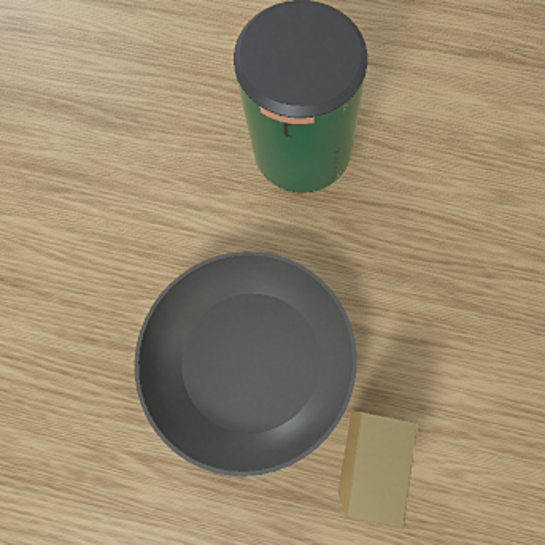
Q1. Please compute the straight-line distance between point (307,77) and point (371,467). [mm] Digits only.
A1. 210

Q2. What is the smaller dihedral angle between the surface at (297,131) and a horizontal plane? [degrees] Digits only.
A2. 90

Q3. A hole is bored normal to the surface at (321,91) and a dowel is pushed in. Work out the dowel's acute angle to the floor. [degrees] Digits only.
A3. 90

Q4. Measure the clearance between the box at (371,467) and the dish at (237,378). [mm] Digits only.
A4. 6

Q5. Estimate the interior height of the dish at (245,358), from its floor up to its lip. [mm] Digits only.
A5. 29

